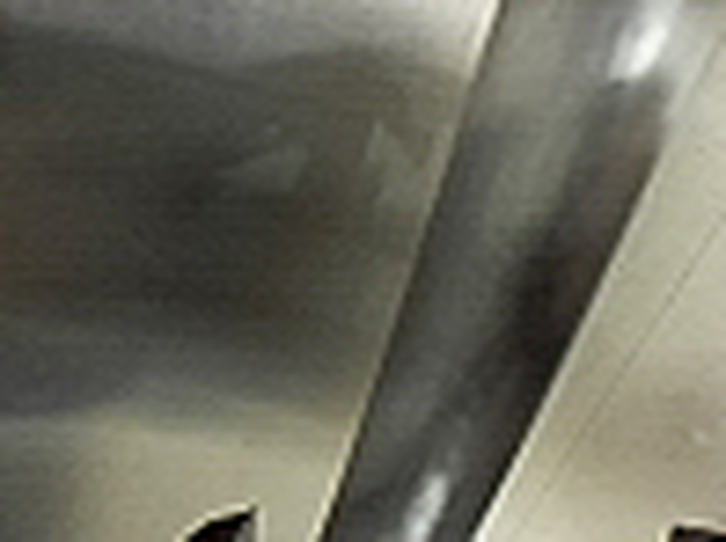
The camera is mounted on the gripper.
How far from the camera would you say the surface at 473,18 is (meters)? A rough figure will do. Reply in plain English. The surface at 473,18 appears at a camera distance of 0.17 meters.
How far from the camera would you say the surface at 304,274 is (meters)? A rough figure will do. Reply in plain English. The surface at 304,274 appears at a camera distance of 0.20 meters.
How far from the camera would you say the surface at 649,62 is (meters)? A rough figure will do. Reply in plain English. The surface at 649,62 appears at a camera distance of 0.20 meters.
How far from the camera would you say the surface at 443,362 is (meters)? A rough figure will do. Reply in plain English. The surface at 443,362 appears at a camera distance of 0.22 meters.
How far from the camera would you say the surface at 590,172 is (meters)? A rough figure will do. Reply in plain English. The surface at 590,172 appears at a camera distance of 0.22 meters.
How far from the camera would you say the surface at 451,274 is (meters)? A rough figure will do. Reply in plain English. The surface at 451,274 appears at a camera distance of 0.20 meters.
